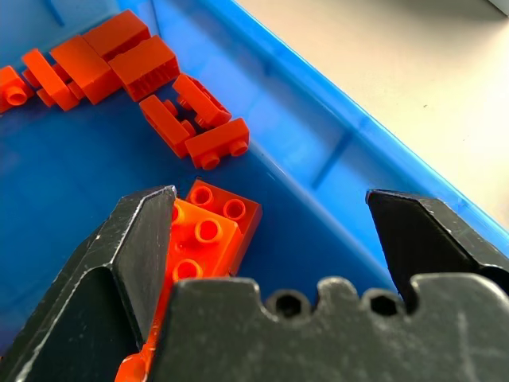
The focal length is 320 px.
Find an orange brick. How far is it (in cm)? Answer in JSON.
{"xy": [124, 31], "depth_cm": 16.6}
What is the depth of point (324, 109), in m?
0.159
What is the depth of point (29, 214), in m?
0.151
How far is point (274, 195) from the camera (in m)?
0.151
